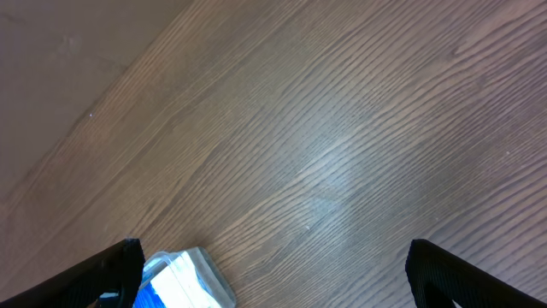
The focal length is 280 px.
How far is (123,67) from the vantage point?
1.756 feet

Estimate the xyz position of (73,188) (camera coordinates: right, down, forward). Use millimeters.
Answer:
(-405, 74, 564)

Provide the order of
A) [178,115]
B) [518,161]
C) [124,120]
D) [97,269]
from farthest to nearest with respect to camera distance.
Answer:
1. [124,120]
2. [178,115]
3. [518,161]
4. [97,269]

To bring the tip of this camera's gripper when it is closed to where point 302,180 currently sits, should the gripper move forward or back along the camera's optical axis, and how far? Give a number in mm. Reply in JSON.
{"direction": "forward", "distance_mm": 320}

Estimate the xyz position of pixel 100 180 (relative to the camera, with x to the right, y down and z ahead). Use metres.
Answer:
(-0.337, 0.055, 0.543)

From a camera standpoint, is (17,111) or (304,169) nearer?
(304,169)

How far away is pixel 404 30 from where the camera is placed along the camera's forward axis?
0.39 m

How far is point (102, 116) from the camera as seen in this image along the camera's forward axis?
1.824 feet

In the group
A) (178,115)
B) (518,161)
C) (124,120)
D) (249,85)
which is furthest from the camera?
(124,120)

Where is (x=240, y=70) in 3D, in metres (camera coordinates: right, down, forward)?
(-0.051, -0.137, 0.463)

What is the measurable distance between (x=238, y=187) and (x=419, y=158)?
26.7 cm

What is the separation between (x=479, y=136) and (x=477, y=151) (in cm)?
2.0

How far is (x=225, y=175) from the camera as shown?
457 mm

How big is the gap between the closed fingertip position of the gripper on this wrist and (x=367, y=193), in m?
0.32

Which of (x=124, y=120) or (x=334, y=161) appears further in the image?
(x=124, y=120)

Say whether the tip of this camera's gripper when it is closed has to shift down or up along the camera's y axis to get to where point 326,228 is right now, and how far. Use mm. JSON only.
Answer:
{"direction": "down", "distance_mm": 73}

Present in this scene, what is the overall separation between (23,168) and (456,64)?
0.83 meters

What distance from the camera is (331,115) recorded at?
0.41 metres

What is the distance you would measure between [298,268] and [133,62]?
47.9cm

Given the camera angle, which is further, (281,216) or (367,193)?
(281,216)

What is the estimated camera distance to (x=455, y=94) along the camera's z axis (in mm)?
359

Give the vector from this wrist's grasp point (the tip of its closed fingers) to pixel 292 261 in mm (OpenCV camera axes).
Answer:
(32, 126, 315)

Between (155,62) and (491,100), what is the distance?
21.13 inches

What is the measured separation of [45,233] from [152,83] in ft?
1.30

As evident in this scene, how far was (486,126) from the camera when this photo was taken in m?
0.34

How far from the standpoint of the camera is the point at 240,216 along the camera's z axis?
17.40 inches

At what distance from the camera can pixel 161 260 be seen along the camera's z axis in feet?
1.26
